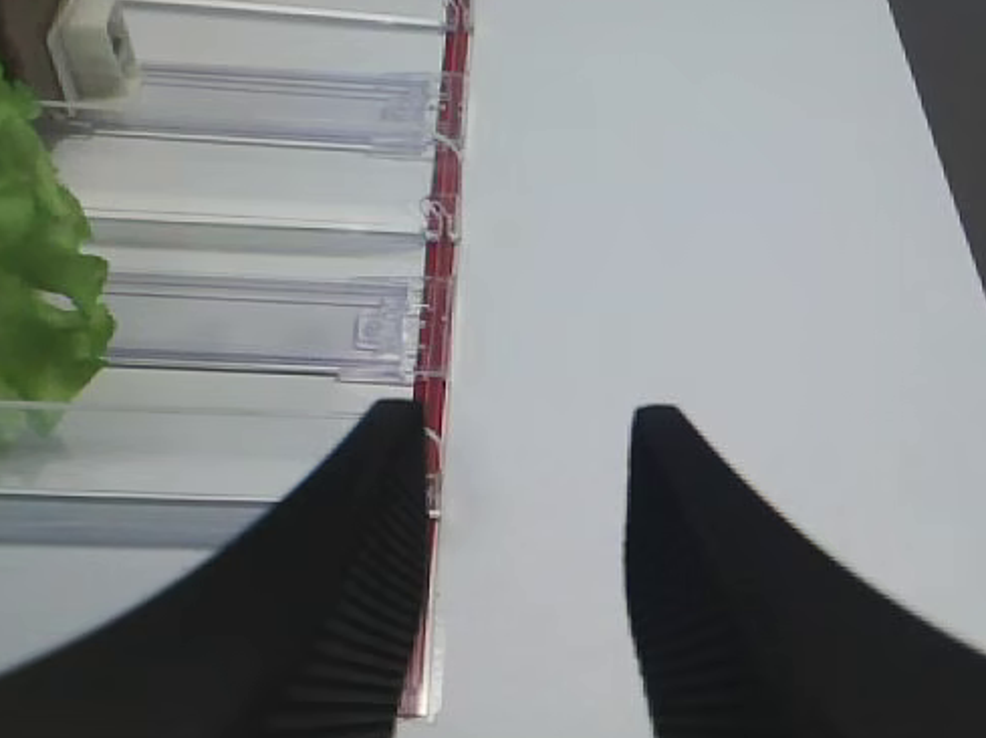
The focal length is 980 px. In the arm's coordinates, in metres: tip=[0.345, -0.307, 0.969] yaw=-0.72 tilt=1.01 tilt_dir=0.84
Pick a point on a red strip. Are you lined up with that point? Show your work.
Red strip: pixel (444, 303)
Where the gripper would land if it went straight down: (514, 728)
Error right in the image ≈ -0.027 m
Error up in the image ≈ 0.134 m
Image right, in the arm's axes = (cos(yaw), sin(yaw)) = (cos(-0.72), sin(-0.72)) = (0.752, -0.659)
Image up, in the arm's axes = (-sin(yaw), cos(yaw)) = (0.659, 0.752)
Move = error right * image right + error up * image up = -0.027 * (0.752, -0.659) + 0.134 * (0.659, 0.752) = (0.068, 0.119) m
Target = tip + move = (0.345, -0.307) + (0.068, 0.119) = (0.413, -0.188) m
Length of the move = sqrt(0.068^2 + 0.119^2) = 0.137 m
Lined up (within 0.02 m)? 0.137 >= 0.02, so no
